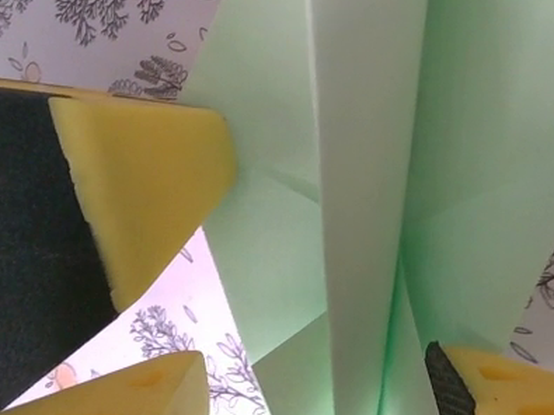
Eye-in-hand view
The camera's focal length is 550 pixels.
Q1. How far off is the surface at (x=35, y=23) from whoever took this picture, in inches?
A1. Around 6.9 in

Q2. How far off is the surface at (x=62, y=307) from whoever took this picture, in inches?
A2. Around 3.4 in

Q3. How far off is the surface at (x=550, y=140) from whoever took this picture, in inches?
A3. Around 3.6 in

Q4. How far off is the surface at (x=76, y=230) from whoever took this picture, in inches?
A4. Around 3.3 in

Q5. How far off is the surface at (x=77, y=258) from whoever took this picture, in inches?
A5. Around 3.4 in

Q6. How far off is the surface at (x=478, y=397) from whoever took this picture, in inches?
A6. Around 2.8 in

